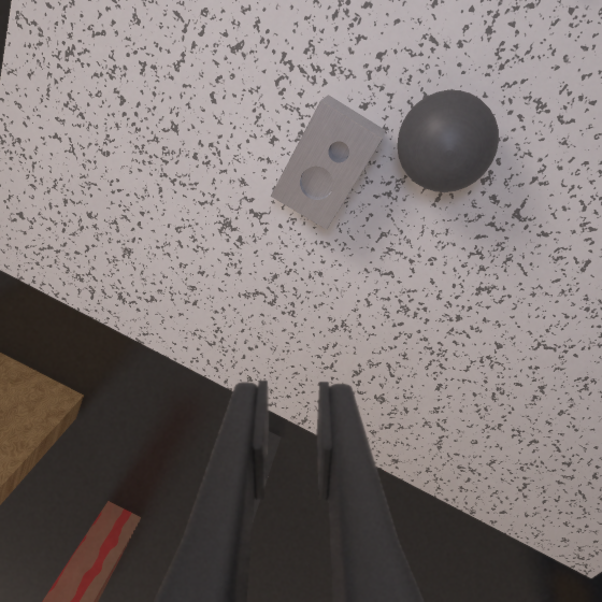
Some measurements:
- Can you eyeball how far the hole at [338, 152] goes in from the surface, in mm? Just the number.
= 14
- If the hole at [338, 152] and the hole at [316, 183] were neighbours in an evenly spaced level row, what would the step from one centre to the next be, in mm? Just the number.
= 28
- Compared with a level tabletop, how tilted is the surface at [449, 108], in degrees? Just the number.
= 50
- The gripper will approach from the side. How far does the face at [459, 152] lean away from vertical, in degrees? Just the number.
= 80
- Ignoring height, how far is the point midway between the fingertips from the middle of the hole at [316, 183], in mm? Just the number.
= 53
